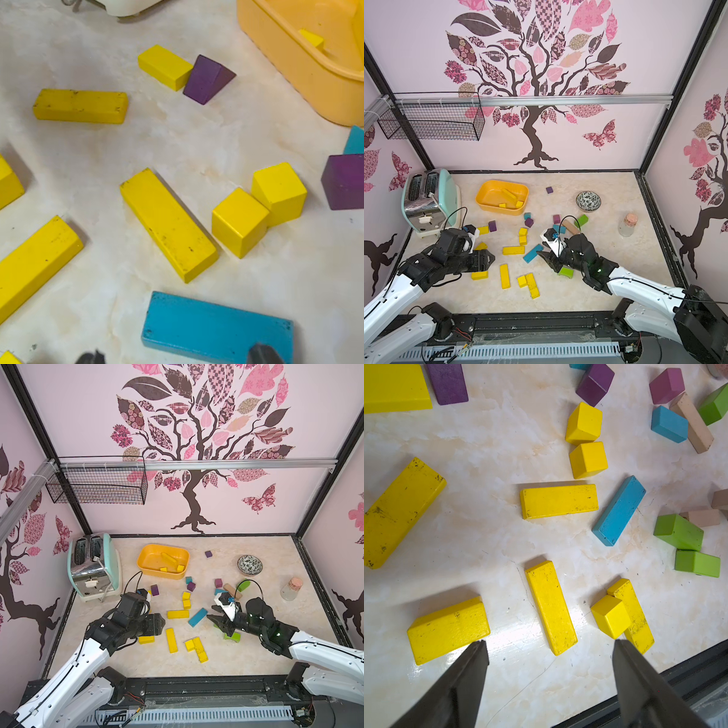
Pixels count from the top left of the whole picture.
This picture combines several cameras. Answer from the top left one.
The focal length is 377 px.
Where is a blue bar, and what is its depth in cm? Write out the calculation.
Pixel: (216, 327)
Edge pixels: (146, 318), (293, 351)
Apparent span = √((293 - 146)² + (351 - 318)²) = 151 px
True span ≈ 9.0 cm
Distance = focal length × true span / apparent span = 377 × 9.0 / 151 = 22.5 cm
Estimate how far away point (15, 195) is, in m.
0.32
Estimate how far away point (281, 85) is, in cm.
39.4
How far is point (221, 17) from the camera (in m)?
0.48
